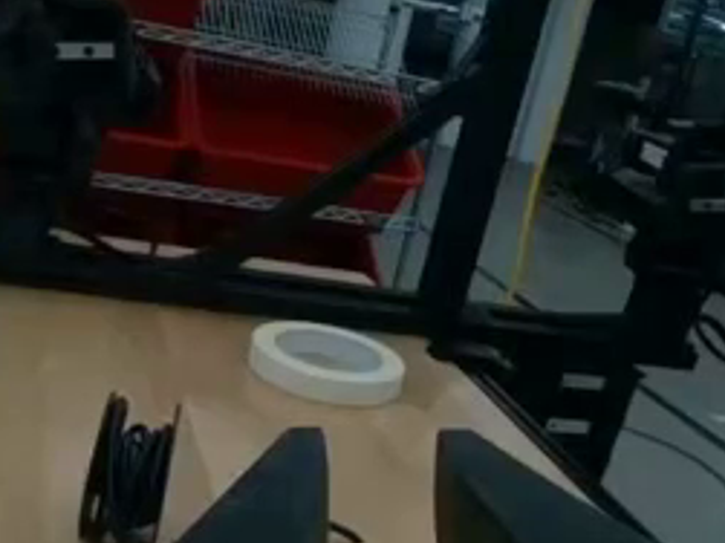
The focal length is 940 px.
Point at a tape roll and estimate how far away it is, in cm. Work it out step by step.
Pixel: (365, 374)
Endpoints: (252, 350), (403, 380)
Span in pixels = sqrt((403 - 252)**2 + (380 - 350)**2) = 154 px
Actual span ~ 10.7 cm
Depth = focal length * actual span / span in pixels = 940 * 10.7 / 154 = 65.3 cm
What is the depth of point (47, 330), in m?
0.656
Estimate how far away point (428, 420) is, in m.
0.661
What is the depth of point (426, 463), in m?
0.591
